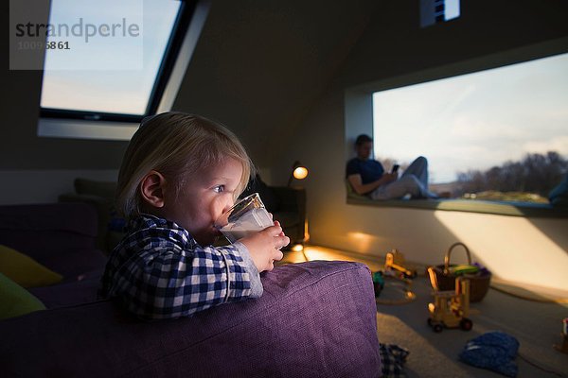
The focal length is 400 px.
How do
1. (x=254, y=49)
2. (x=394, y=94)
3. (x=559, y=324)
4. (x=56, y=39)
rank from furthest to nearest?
1. (x=394, y=94)
2. (x=254, y=49)
3. (x=56, y=39)
4. (x=559, y=324)

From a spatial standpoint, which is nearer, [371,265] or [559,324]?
[559,324]

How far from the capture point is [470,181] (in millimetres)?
3848

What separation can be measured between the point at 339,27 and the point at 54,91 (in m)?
2.63

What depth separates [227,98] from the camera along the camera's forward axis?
3.99 m

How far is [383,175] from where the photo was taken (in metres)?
3.90

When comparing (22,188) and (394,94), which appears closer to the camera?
(22,188)

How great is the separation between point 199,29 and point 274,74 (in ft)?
3.08

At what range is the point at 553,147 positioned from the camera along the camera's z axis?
3334 mm

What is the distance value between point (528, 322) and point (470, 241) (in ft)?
3.46

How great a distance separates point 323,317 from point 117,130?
3677 mm

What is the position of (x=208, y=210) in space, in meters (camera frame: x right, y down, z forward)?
(-0.15, 0.04, 0.79)

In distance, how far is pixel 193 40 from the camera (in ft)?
11.0

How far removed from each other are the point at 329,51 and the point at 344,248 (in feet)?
6.64

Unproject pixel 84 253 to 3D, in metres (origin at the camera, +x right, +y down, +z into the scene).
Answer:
(-1.11, 0.36, 2.21)

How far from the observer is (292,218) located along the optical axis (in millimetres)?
3814

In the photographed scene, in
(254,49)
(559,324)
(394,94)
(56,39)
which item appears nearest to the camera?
(559,324)

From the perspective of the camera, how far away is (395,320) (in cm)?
229

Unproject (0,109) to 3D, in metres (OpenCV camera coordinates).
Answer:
(-2.15, -0.61, 3.03)

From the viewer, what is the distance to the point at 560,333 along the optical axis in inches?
82.1

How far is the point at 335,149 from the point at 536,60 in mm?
1931

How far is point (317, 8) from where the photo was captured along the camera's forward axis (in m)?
3.53
